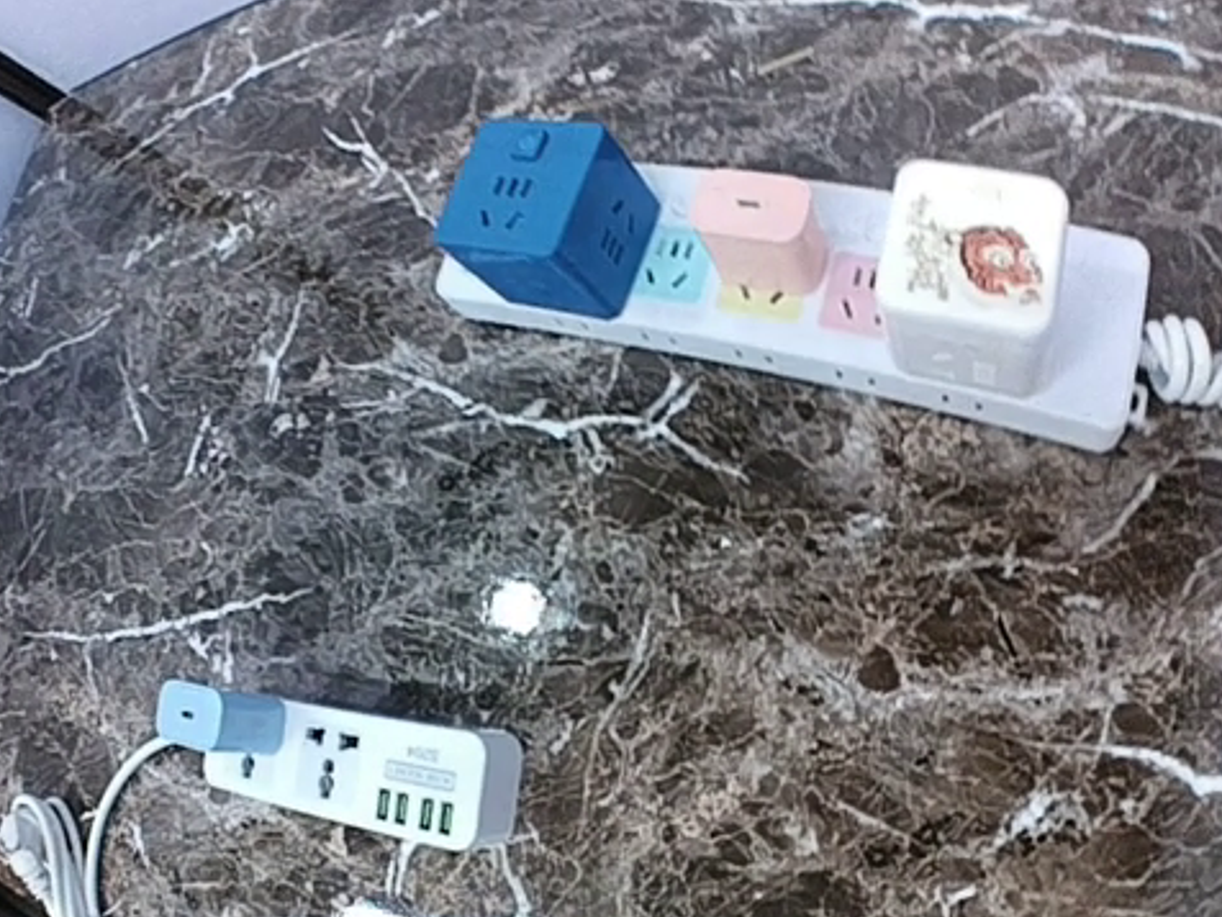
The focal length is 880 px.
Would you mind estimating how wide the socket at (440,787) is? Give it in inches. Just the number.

1.9

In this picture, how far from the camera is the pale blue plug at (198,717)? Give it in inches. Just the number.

13.9

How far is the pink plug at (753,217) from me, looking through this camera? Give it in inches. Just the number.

11.1

